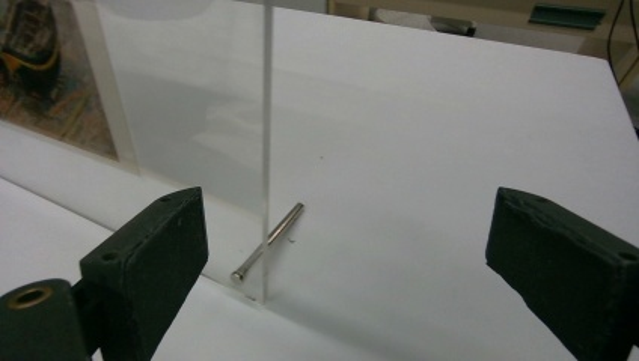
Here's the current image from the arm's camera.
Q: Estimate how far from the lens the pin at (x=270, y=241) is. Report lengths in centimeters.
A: About 19.9 cm.
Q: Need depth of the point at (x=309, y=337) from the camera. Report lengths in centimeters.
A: About 15.9 cm.
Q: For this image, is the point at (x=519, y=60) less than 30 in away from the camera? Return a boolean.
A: True
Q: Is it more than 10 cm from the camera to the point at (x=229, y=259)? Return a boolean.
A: True
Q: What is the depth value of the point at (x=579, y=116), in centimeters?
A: About 29.5 cm.
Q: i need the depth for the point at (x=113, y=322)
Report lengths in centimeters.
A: About 6.1 cm.
